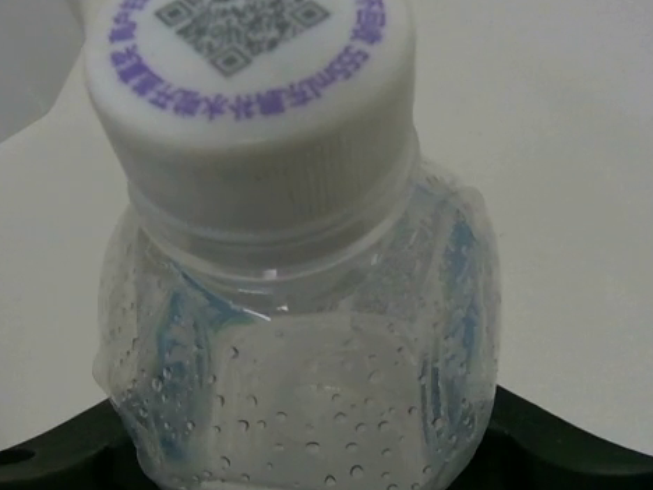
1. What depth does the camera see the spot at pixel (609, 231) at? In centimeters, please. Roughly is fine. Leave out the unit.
24
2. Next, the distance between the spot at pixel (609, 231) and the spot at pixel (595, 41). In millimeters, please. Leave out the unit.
114
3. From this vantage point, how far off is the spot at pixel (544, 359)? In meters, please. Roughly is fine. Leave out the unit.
0.22
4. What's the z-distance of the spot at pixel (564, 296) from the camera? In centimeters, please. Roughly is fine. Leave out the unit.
23
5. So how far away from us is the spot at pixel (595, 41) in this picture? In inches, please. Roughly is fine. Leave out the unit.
12
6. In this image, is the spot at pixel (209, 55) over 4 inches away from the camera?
no
